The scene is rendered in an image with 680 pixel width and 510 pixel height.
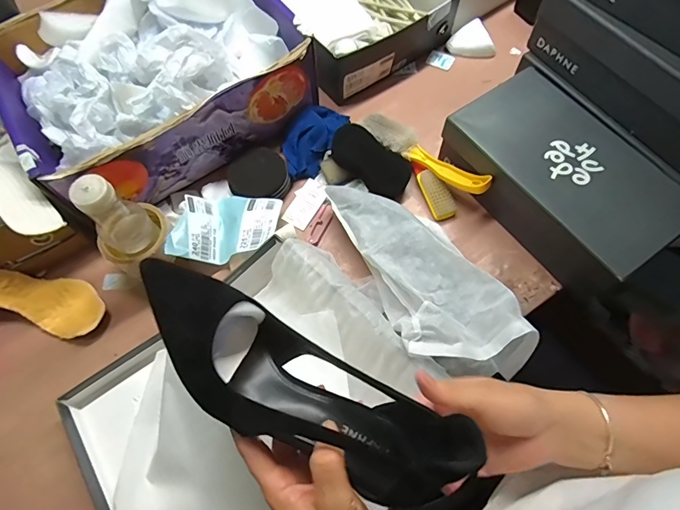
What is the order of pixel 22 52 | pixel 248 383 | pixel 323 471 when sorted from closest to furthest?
1. pixel 323 471
2. pixel 248 383
3. pixel 22 52

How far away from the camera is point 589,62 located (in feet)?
1.764

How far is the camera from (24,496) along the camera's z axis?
0.484m

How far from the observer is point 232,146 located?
0.631 meters

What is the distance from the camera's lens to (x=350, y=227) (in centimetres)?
54.2

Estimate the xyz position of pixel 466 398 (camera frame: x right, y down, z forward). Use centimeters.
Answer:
(9.6, 11.0, 31.6)

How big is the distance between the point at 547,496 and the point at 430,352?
5.81 inches

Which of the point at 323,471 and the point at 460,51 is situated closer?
the point at 323,471

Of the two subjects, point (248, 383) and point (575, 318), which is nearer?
point (248, 383)

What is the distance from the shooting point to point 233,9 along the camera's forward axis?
0.639 metres

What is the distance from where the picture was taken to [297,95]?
63.2 cm

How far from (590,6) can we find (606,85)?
0.320 feet

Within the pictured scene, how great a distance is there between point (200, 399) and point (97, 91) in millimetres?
475

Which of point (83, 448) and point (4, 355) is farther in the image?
point (4, 355)

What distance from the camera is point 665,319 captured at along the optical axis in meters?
0.841

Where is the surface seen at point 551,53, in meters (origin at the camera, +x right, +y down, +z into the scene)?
(0.298, -0.283, 0.583)

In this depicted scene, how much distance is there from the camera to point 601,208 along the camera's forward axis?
50.3cm

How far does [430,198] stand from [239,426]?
0.432 metres

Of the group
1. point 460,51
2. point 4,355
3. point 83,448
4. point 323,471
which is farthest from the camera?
point 460,51

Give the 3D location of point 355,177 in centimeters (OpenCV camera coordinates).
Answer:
(2.4, -11.8, 63.1)

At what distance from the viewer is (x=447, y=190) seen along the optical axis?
1.995 feet

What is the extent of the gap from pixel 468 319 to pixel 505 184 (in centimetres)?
20.3

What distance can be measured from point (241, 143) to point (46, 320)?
1.218ft
